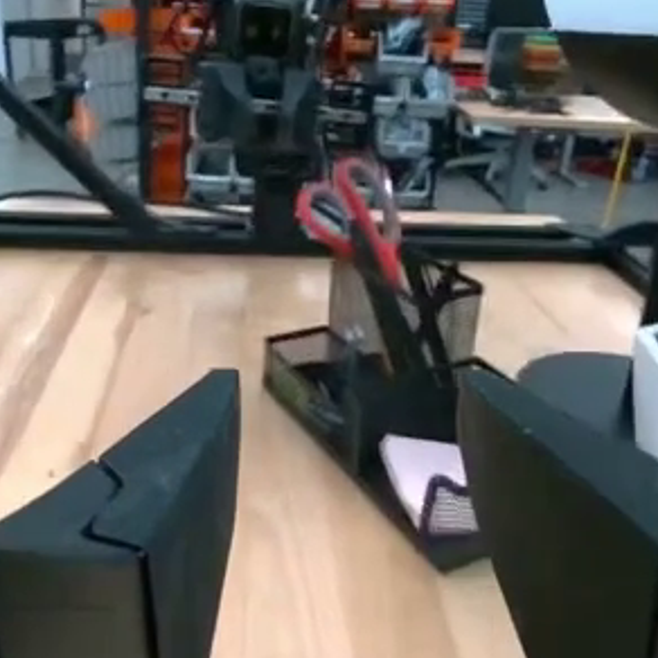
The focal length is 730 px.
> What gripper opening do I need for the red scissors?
7.7 cm
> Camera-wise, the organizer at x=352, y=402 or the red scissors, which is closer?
the organizer
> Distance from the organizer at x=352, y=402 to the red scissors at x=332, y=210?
15.3 cm
